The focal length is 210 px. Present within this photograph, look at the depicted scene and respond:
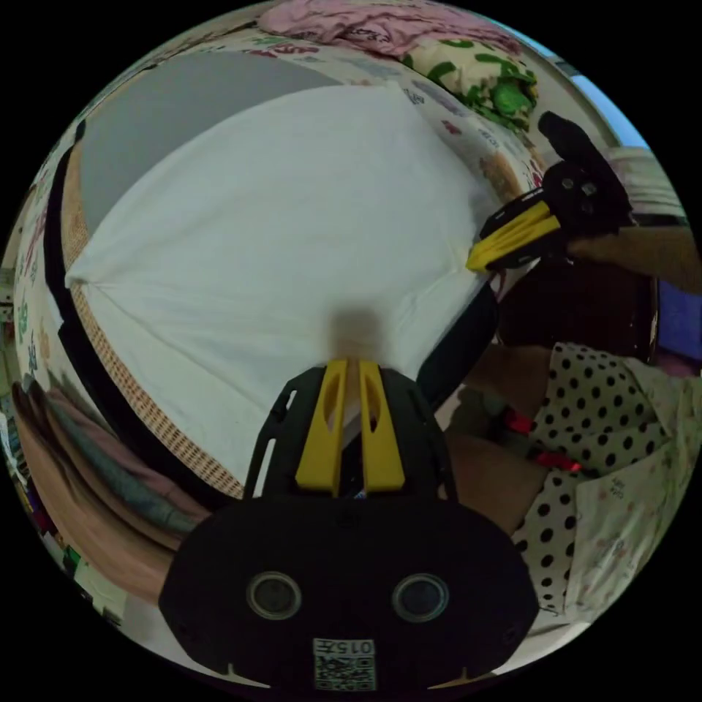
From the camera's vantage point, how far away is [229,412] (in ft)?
0.531
